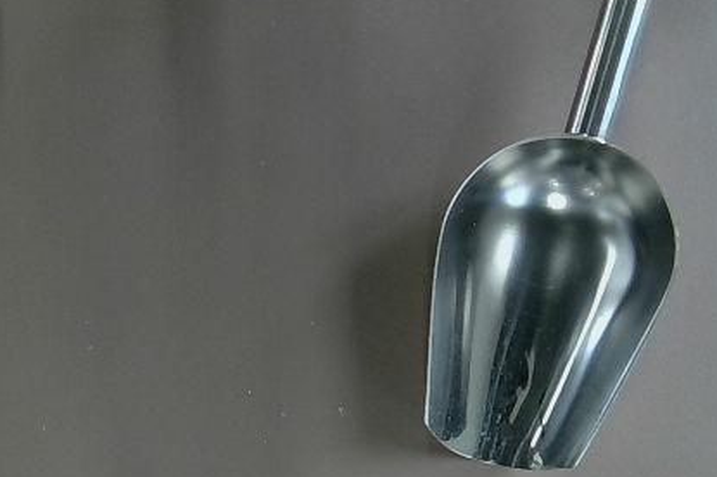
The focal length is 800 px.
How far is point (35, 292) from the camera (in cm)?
37.6
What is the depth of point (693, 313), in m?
0.368
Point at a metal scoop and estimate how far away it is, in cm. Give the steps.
Position in the image: (558, 234)
Edges: (470, 176), (670, 216)
Size in the image = sqrt((670 - 470)^2 + (216 - 176)^2) = 204 px
Actual size: about 8.3 cm
Depth = focal length * actual size / size in the image = 800 * 8.3 / 204 = 32.5 cm
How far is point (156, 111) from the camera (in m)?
0.373
